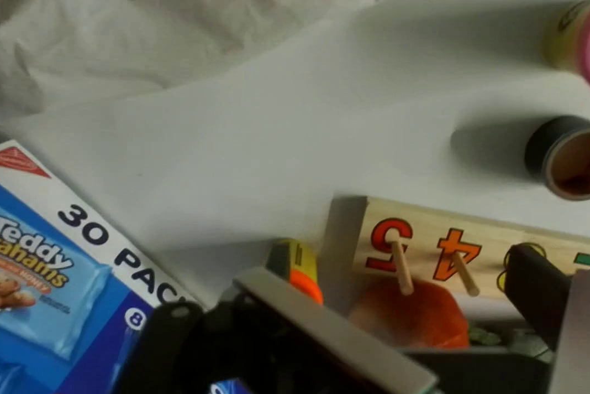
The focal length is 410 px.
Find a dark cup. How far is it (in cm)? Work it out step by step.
Position in the image: (578, 160)
Endpoints: (561, 198), (588, 119)
Apparent size = sqrt((588 - 561)^2 + (198 - 119)^2) = 83 px
True size: about 4.5 cm
Depth = focal length * true size / apparent size = 410 * 4.5 / 83 = 22.2 cm
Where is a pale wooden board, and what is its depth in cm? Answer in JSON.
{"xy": [489, 243], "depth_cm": 26.3}
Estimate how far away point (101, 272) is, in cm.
23.8
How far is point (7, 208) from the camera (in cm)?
21.8
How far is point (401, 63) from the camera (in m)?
0.233
